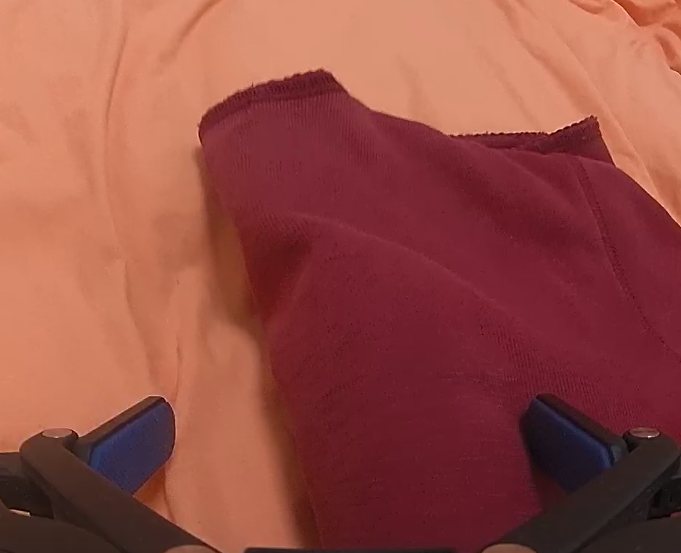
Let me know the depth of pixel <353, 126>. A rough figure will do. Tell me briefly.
The z-distance from the camera to pixel <353, 126> is 21 centimetres.
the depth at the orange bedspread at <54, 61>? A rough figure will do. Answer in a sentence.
The orange bedspread at <54, 61> is at a depth of 24 centimetres.
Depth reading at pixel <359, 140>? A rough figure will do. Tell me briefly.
Along the camera's viewing axis, pixel <359, 140> is 21 centimetres out.
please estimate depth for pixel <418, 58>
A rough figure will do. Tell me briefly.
Pixel <418, 58> appears at a camera distance of 35 centimetres.
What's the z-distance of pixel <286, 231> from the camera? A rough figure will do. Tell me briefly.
Pixel <286, 231> is at a depth of 17 centimetres.
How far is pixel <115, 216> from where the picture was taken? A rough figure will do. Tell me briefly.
Looking through the camera, pixel <115, 216> is about 21 centimetres away.
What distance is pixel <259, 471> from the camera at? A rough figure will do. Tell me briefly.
The picture puts pixel <259, 471> at a depth of 16 centimetres.
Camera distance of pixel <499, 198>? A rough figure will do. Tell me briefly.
Looking through the camera, pixel <499, 198> is about 22 centimetres away.
